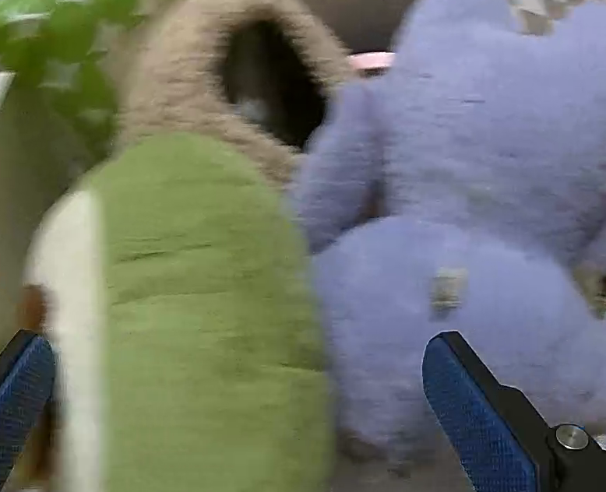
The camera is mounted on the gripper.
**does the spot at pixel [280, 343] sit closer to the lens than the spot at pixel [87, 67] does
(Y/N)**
Y

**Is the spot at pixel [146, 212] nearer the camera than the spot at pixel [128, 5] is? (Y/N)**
Y

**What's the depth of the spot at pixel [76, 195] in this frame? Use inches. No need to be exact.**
5 inches

